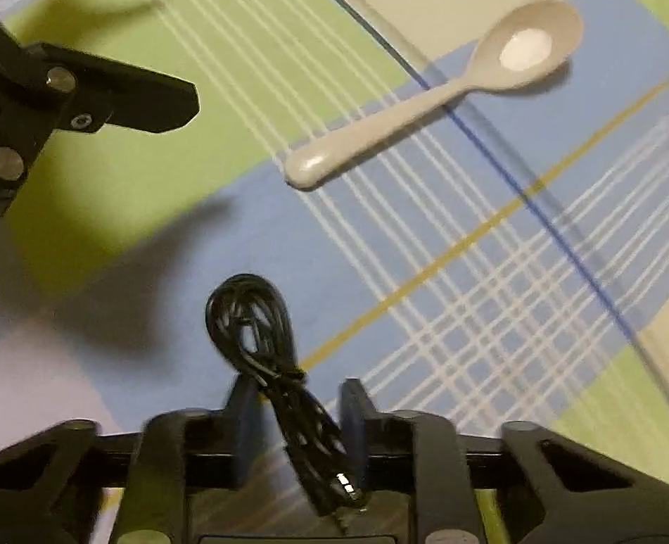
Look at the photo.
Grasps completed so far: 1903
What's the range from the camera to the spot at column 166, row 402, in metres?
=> 0.154
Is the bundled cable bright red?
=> No, the cable is black.
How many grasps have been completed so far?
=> 1903 grasps
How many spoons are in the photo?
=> There is one spoon.
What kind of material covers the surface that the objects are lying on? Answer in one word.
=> Cloth
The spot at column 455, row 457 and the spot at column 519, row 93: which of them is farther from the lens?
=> spot at column 519, row 93
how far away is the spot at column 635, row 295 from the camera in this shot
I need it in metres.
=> 0.189
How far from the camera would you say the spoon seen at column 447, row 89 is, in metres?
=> 0.202
